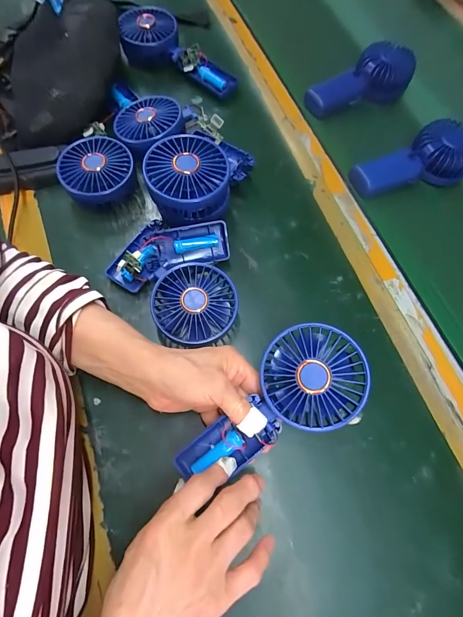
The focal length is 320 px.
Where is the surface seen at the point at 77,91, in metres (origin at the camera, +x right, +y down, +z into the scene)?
(-0.199, -0.280, 0.410)

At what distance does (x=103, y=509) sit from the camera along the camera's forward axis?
0.29 meters

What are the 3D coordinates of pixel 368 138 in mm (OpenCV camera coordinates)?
(252, -311, 581)

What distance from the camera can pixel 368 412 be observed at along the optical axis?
331 millimetres

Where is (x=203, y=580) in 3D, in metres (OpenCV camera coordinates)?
(-0.019, 0.181, 0.211)

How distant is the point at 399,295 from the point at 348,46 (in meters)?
0.84

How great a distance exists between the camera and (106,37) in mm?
432

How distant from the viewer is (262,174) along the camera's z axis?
44.7 cm

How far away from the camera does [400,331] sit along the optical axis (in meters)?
0.35

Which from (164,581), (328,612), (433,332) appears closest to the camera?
(164,581)

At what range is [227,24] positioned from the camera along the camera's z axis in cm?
54.2

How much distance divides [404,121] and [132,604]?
72.5 cm

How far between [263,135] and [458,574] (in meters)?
0.55

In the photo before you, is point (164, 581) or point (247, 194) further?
point (247, 194)

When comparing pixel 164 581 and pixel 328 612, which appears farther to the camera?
pixel 328 612

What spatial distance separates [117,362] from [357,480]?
25.2 cm

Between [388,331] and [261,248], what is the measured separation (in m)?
0.18

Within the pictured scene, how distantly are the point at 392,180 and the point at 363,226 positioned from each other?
0.301 feet

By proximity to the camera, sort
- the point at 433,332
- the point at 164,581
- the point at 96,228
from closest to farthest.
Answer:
the point at 164,581 → the point at 433,332 → the point at 96,228

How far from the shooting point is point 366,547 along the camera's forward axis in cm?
29.0

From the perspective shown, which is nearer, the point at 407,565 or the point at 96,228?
the point at 407,565

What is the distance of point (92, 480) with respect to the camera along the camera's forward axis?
296mm

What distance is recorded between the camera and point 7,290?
10.84 inches
